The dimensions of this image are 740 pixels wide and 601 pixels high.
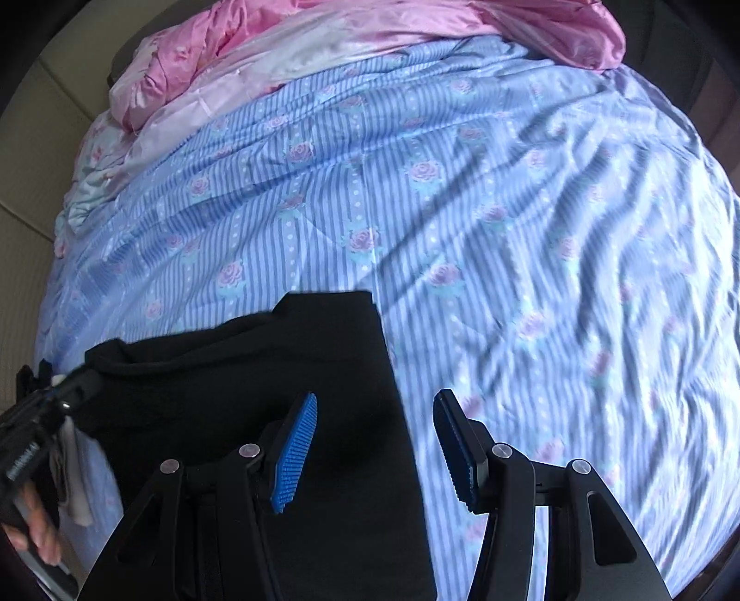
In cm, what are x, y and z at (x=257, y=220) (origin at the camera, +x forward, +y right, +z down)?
(20.5, -9.4, -7.8)

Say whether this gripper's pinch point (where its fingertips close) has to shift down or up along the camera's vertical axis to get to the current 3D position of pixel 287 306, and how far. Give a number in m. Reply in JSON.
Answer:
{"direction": "up", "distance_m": 0.044}

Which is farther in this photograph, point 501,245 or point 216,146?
point 216,146

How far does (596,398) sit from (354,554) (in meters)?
0.18

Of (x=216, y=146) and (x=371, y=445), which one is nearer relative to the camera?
(x=371, y=445)

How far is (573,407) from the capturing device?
146mm

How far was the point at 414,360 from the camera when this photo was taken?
0.17m

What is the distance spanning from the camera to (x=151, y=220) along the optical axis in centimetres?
21.8

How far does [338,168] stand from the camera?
8.14 inches

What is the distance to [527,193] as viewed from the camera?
18.5cm

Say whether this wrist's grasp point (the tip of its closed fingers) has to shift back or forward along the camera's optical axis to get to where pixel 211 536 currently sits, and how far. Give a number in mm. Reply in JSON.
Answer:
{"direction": "back", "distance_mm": 82}

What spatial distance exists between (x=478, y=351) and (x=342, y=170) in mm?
169

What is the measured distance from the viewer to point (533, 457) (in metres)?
0.14

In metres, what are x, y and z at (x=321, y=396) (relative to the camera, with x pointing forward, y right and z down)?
(0.160, -0.031, 0.046)

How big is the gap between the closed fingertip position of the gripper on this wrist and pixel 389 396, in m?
0.03

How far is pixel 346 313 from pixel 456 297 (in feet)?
0.23

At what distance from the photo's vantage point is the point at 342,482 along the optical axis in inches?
5.43

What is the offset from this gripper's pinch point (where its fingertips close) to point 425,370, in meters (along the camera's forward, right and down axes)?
(0.037, 0.029, -0.005)

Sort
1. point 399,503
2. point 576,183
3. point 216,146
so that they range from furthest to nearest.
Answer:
point 216,146 > point 576,183 > point 399,503

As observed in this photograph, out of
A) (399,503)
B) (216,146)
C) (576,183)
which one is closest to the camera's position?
(399,503)

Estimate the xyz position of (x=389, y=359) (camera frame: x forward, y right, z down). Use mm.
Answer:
(166, 9, 25)

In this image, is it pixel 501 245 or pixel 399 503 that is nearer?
pixel 399 503

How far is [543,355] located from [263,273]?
0.20 meters

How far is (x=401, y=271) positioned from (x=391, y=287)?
0.50 inches

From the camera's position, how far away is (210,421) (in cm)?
15.4

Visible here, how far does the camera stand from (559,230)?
175 millimetres

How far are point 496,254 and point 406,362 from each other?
9.5 centimetres
